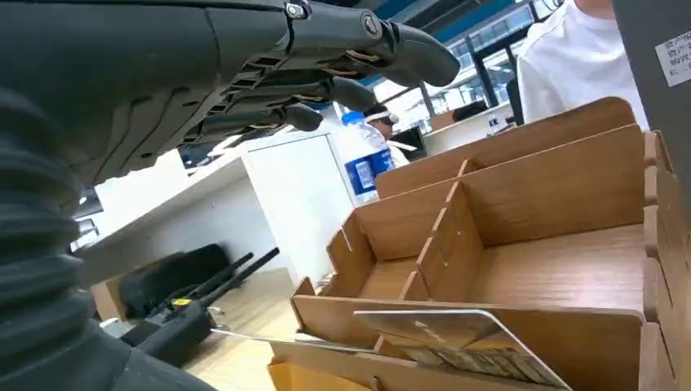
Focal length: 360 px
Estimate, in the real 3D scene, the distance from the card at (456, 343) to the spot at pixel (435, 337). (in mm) Approximately 6mm.
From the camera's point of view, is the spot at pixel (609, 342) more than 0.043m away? Yes.
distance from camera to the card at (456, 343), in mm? Approximately 106mm.
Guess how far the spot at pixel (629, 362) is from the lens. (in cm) Approximately 10.6cm.
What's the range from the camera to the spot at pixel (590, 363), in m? Approximately 0.112m.
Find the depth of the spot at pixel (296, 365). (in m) Approximately 0.201m.
